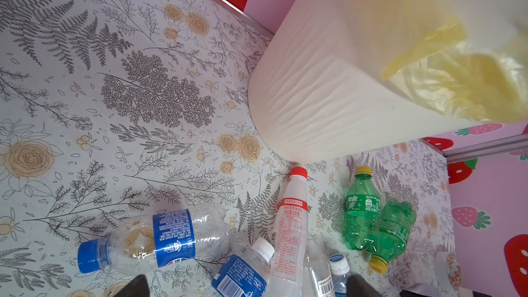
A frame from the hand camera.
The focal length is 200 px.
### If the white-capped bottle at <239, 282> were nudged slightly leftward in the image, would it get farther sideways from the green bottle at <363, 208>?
yes

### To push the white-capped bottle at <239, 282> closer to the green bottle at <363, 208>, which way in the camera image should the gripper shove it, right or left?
right

